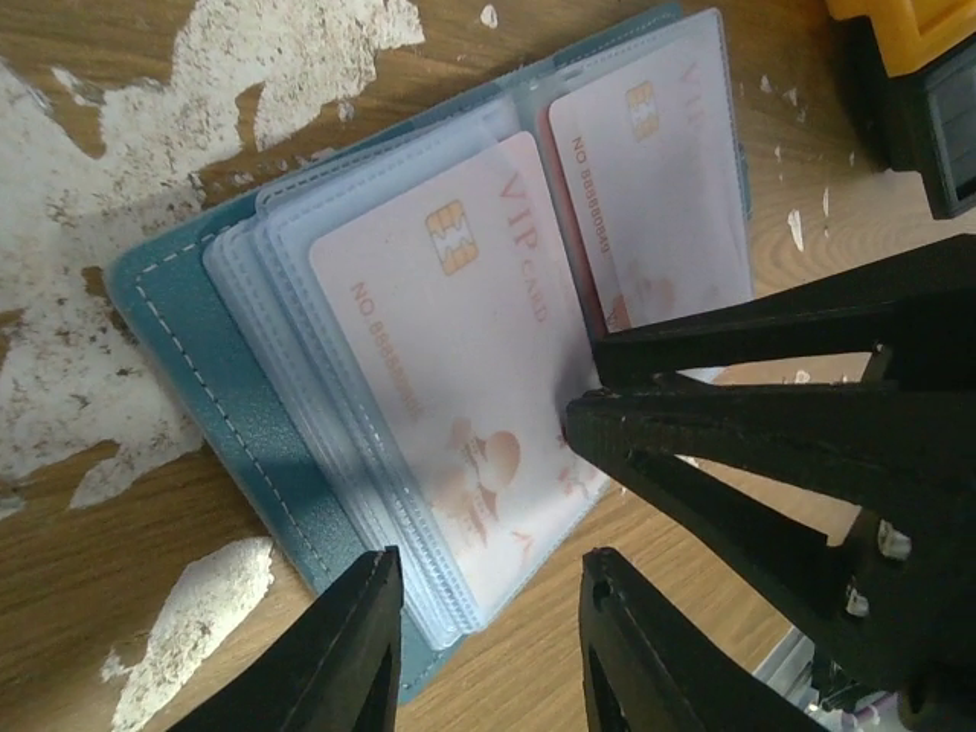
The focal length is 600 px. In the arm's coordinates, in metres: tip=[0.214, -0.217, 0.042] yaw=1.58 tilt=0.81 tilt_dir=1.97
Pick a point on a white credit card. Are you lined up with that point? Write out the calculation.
White credit card: pixel (449, 290)
Where the gripper would land if lowered vertically: (408, 544)
Gap right in the picture ≈ 0.009 m
Gap up in the picture ≈ 0.047 m
Picture right, in the arm's axes = (cos(yaw), sin(yaw)) = (cos(1.58), sin(1.58)) = (-0.009, 1.000)
Picture up, in the arm's axes = (-sin(yaw), cos(yaw)) = (-1.000, -0.009)
Move = gap right × picture right + gap up × picture up = 0.009 × (-0.009, 1.000) + 0.047 × (-1.000, -0.009) = (-0.047, 0.009) m
New position = tip + move = (0.214, -0.217) + (-0.047, 0.009) = (0.167, -0.208) m
Distance to move = √((-0.047)² + 0.009²) = 0.048 m
Lined up (within 0.02 m)? 0.048 ≥ 0.02, so no
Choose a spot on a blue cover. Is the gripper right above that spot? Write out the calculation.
Blue cover: pixel (160, 288)
Where the gripper would land if lowered vertically: (408, 544)
Gap right in the picture ≈ -0.037 m
Gap up in the picture ≈ 0.048 m
Picture right, in the arm's axes = (cos(yaw), sin(yaw)) = (cos(1.58), sin(1.58)) = (-0.009, 1.000)
Picture up, in the arm's axes = (-sin(yaw), cos(yaw)) = (-1.000, -0.009)
Move = gap right × picture right + gap up × picture up = -0.037 × (-0.009, 1.000) + 0.048 × (-1.000, -0.009) = (-0.048, -0.037) m
New position = tip + move = (0.214, -0.217) + (-0.048, -0.037) = (0.166, -0.254) m
Distance to move = √((-0.048)² + (-0.037)²) = 0.061 m
Lined up (within 0.02 m)? 0.061 ≥ 0.02, so no
